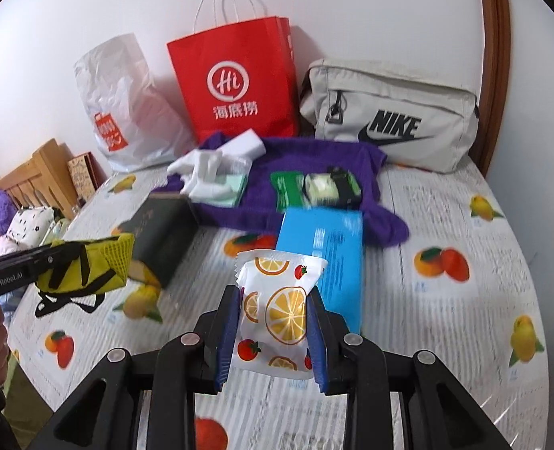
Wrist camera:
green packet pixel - (286, 189)
